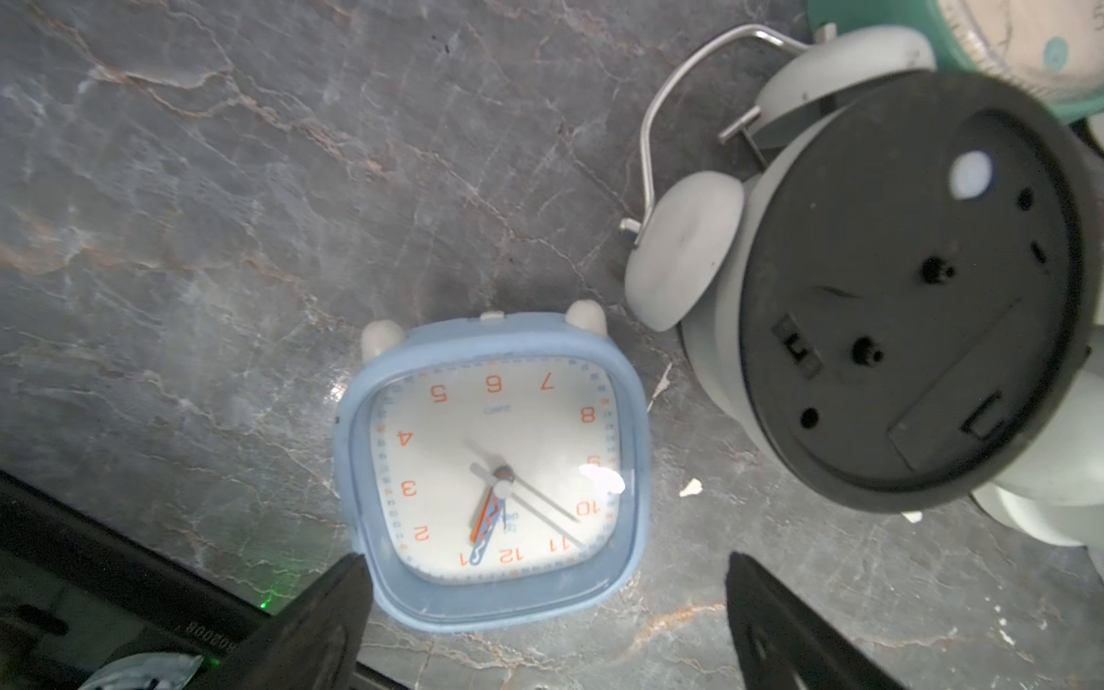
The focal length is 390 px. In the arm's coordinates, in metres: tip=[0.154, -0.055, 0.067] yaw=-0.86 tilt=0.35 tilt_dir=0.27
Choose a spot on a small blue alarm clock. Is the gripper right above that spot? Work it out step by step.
Small blue alarm clock: pixel (492, 449)
Spot straight below the gripper: (536, 509)
Error right in the image ≈ -0.014 m
Error up in the image ≈ 0.020 m
Image right, in the arm's axes = (cos(yaw), sin(yaw)) = (cos(-0.86), sin(-0.86)) = (0.652, -0.758)
Image up, in the arm's axes = (-sin(yaw), cos(yaw)) = (0.758, 0.652)
Move = error right × image right + error up × image up = -0.014 × (0.652, -0.758) + 0.020 × (0.758, 0.652) = (0.006, 0.024) m
Goal = tip + move = (0.154, -0.055) + (0.006, 0.024) = (0.160, -0.031) m
Distance to move = √(0.006² + 0.024²) = 0.025 m
Lined up (within 0.02 m)? 0.025 ≥ 0.02, so no
